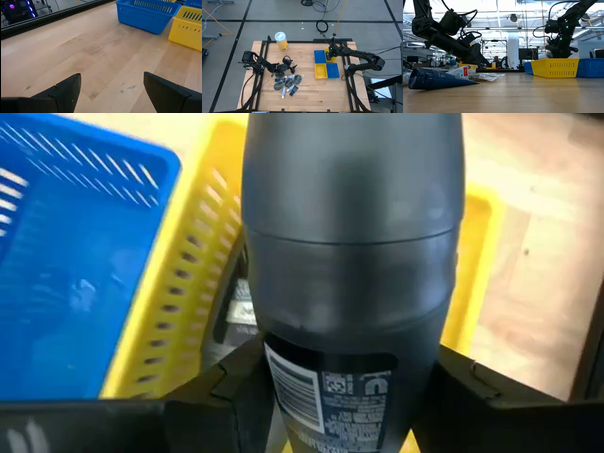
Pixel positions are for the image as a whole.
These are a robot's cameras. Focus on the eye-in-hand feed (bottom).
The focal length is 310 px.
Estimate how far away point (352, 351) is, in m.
0.060
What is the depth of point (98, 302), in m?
0.159
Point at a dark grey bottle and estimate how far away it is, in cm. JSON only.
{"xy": [349, 235], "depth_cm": 5.1}
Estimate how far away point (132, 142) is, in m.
0.113
